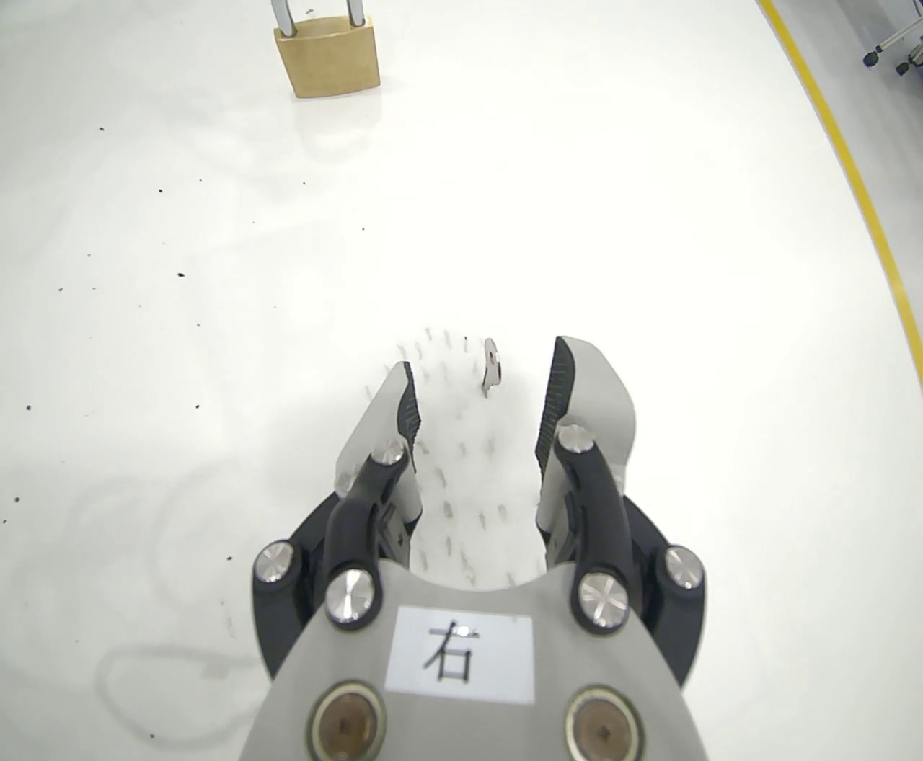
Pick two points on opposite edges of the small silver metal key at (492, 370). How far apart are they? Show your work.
Actual span ≈ 2.2 cm
Edge pixels: (491, 388), (494, 341)
Span in the image = √((494 − 491)² + (388 − 341)²) = 47 px
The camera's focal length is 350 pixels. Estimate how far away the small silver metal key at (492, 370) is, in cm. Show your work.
Depth = focal length × actual span ÷ span in the image = 350 × 2.2 ÷ 47 = 16.4 cm
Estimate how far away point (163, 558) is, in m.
0.134
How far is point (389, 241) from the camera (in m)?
0.165
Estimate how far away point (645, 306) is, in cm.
17.8
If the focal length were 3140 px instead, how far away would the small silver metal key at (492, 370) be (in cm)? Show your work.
Depth = focal length × actual span ÷ span in the image = 3140 × 2.2 ÷ 47 = 147.0 cm
